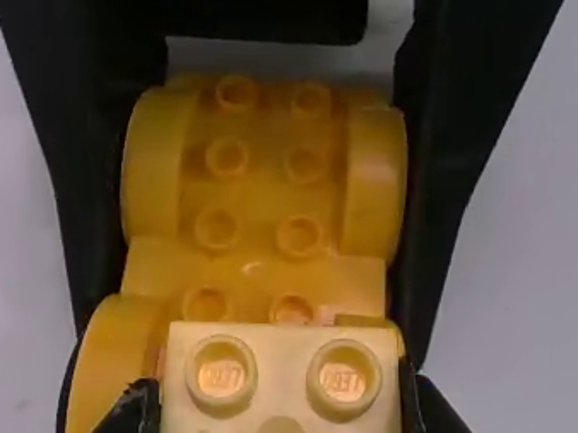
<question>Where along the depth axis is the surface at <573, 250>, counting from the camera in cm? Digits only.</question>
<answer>16.1</answer>
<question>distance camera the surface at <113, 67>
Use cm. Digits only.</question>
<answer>12.4</answer>
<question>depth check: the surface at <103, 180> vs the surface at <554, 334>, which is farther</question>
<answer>surface at <554, 334></answer>
